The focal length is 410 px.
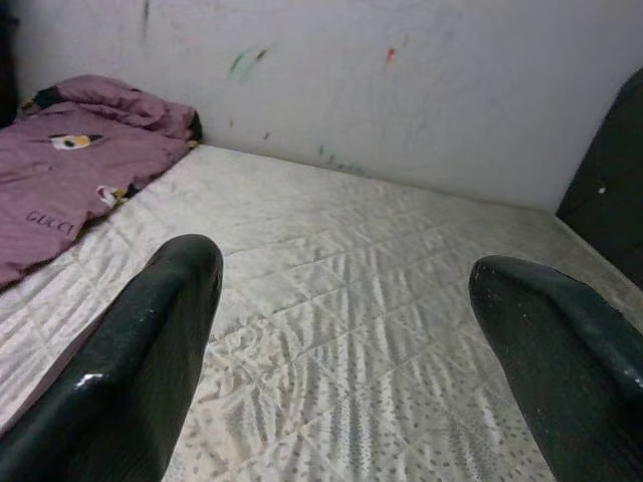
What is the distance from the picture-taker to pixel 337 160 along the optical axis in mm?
1362

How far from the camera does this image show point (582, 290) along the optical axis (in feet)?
0.24

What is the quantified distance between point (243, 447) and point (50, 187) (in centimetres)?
70.5

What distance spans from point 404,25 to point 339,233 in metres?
0.67

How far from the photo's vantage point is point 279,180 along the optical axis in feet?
3.90

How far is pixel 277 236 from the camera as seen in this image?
0.90 m

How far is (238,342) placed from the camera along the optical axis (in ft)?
2.00

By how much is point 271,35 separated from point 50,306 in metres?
0.96

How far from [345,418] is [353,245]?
0.46 metres

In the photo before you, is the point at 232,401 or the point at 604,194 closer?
the point at 232,401

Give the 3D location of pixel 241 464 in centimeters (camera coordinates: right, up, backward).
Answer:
(-9.1, -25.2, -45.3)

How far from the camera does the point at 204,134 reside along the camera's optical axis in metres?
1.34

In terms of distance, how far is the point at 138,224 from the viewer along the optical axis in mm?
841

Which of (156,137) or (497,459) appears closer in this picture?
(497,459)

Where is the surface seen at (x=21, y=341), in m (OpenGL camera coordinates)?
(-0.400, -0.138, -0.542)

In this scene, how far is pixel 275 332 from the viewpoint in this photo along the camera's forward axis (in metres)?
0.64

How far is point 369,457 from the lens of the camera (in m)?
0.49

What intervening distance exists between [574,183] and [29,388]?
1.50 m

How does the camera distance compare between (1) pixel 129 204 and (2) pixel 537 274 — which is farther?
(1) pixel 129 204

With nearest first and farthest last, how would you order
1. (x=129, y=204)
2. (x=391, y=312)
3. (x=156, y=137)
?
(x=391, y=312), (x=129, y=204), (x=156, y=137)

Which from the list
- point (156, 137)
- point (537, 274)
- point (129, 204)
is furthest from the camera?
point (156, 137)

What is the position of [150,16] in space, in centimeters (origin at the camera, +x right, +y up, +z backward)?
(-50.5, 64.8, -119.3)

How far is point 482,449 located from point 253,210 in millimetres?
687
